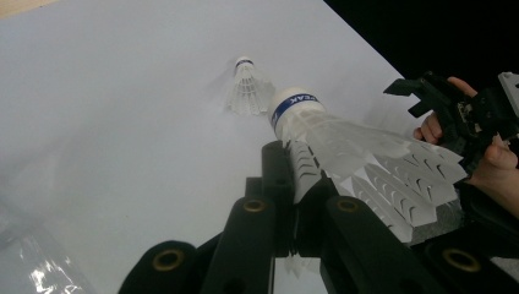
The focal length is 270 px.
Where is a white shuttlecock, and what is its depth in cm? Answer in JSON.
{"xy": [252, 90], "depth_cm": 37.0}
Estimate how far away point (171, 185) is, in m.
0.292
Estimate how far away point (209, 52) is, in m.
0.371
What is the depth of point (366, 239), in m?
0.058
